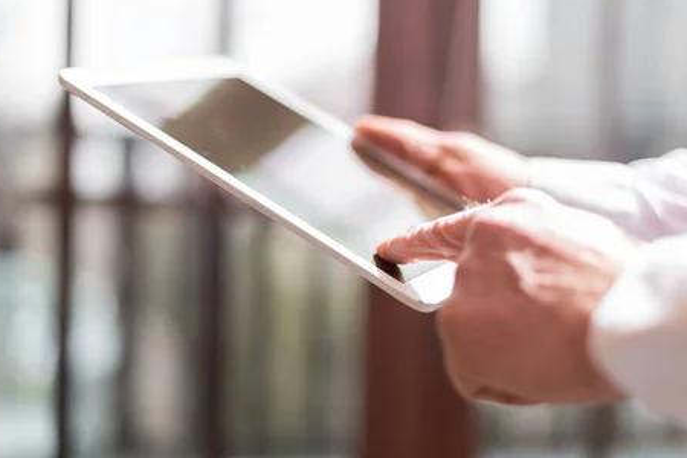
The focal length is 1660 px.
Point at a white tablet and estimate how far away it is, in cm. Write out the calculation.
Pixel: (277, 162)
Edge pixels: (63, 70), (454, 269)
Size in the image = sqrt((454 - 63)**2 + (269 - 70)**2) = 439 px
Physical size ~ 21.5 cm
Distance = focal length * physical size / size in the image = 1660 * 21.5 / 439 = 81.3 cm
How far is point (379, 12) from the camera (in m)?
1.22
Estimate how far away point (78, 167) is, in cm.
121.9
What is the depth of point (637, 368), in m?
0.60
